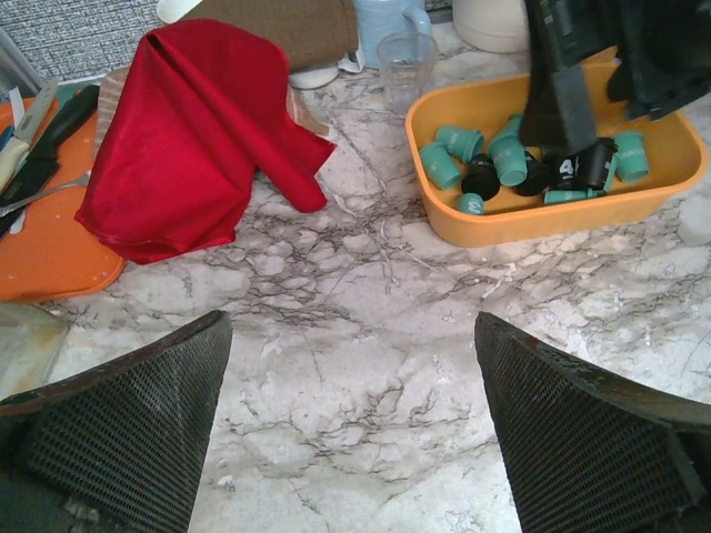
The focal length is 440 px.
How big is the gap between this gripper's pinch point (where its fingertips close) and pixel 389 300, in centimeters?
24.5

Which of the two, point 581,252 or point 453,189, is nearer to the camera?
point 581,252

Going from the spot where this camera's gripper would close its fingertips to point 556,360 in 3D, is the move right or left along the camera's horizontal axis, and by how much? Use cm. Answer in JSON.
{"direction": "right", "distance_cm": 5.1}

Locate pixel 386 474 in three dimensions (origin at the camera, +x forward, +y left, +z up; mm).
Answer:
(323, -23, -154)

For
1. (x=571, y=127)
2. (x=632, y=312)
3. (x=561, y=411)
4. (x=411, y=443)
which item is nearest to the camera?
(x=561, y=411)

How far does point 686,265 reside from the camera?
0.384m

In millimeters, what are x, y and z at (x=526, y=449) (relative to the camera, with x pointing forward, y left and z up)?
(102, -40, -43)

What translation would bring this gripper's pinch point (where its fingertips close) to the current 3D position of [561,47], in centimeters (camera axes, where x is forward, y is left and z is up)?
(9.7, -12.4, 14.4)

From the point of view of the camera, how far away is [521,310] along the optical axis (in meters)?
0.377

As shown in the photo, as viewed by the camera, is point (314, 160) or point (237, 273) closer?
point (237, 273)

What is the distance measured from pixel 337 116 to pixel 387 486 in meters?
0.395

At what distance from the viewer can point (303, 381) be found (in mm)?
362

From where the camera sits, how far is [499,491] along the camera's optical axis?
0.311 m

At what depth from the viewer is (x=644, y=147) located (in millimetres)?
426

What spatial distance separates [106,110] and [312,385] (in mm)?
408

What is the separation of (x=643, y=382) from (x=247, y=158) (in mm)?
388

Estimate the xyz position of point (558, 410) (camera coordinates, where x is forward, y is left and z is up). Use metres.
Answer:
(0.085, -0.040, -0.028)

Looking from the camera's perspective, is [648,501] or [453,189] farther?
[453,189]

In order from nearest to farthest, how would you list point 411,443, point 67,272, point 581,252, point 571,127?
1. point 571,127
2. point 411,443
3. point 581,252
4. point 67,272

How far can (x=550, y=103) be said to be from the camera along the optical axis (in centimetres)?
27.7

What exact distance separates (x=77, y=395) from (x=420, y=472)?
0.962 ft

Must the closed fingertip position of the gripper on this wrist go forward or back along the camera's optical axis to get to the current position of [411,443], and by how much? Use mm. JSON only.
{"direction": "forward", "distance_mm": 182}

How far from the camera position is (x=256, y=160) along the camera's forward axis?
393 mm

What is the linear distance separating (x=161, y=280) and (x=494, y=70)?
0.454m

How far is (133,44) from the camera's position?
0.602 m

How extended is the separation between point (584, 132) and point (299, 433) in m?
0.294

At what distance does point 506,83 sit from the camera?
0.426 metres
